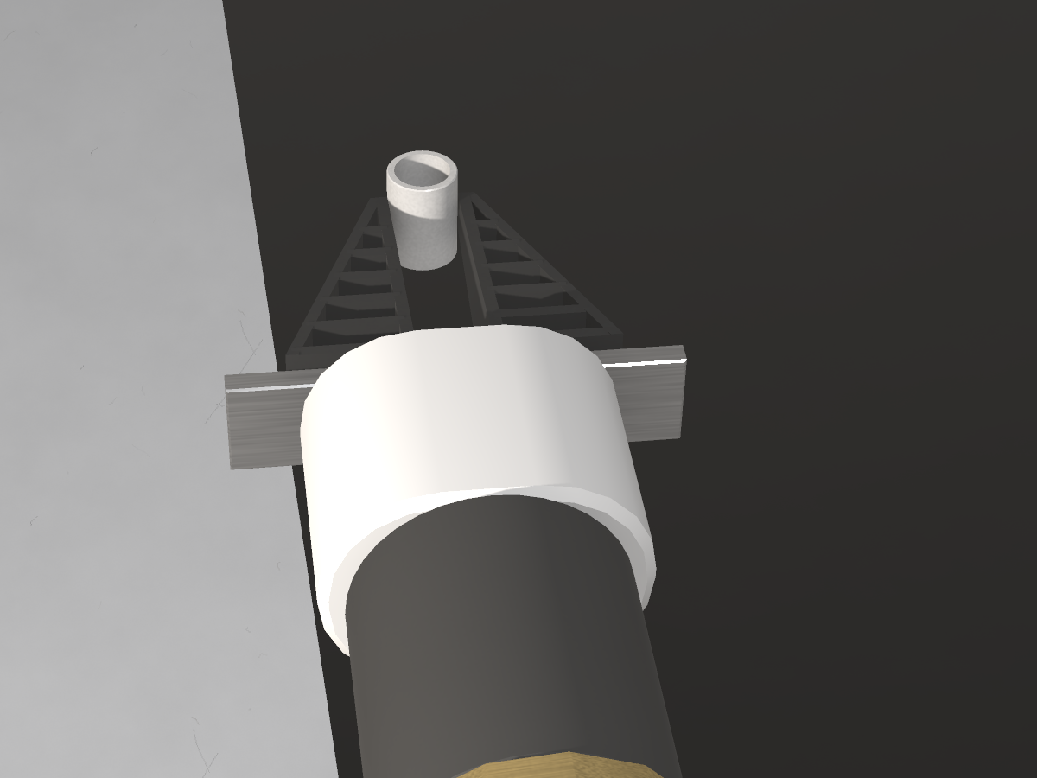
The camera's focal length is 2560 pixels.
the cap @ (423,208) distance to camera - 62 cm
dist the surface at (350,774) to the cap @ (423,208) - 78 cm
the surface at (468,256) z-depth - 61 cm
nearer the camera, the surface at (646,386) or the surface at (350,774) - the surface at (646,386)
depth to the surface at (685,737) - 131 cm
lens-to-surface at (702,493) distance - 112 cm
